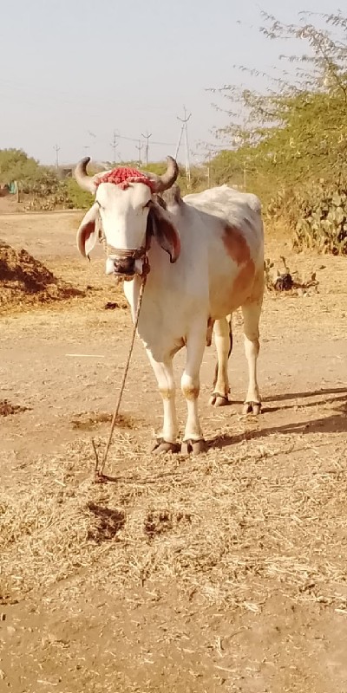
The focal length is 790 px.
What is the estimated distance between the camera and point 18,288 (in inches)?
505

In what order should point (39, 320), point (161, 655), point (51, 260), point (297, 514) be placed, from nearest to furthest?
point (161, 655), point (297, 514), point (39, 320), point (51, 260)

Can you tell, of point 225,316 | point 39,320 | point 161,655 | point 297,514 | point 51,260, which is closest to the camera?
point 161,655

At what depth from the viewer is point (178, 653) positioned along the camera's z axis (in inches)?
136

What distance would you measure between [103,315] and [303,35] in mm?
5240

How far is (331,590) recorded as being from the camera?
3936 millimetres

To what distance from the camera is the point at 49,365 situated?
860cm

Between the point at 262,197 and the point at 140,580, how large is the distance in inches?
611

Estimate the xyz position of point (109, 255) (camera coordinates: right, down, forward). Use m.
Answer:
(-0.39, -0.55, 4.79)

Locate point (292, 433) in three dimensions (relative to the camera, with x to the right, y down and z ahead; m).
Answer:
(0.93, 0.68, 6.17)

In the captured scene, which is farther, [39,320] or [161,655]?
[39,320]

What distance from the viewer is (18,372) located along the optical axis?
8312mm

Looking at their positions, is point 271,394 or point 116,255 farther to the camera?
point 271,394

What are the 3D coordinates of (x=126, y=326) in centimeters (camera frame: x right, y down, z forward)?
(-64, -28, 1073)

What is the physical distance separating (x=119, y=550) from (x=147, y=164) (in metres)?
27.3

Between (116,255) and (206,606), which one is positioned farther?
(116,255)

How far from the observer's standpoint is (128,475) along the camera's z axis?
537 centimetres

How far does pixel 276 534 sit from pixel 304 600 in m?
0.68

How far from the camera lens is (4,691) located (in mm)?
3266

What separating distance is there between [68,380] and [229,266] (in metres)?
2.57

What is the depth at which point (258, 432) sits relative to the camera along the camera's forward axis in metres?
6.22

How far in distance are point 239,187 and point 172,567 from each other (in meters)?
17.5

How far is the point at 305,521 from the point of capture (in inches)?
183
